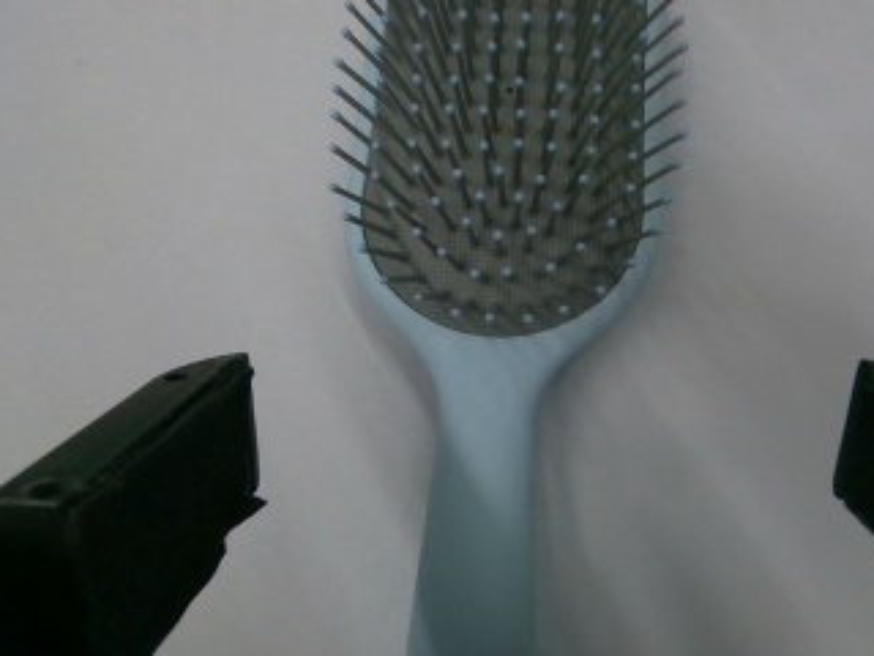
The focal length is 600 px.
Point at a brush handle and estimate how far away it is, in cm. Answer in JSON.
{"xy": [476, 567], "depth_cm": 11.4}
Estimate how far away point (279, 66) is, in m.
0.160
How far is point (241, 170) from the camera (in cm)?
15.4
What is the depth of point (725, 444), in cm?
13.3
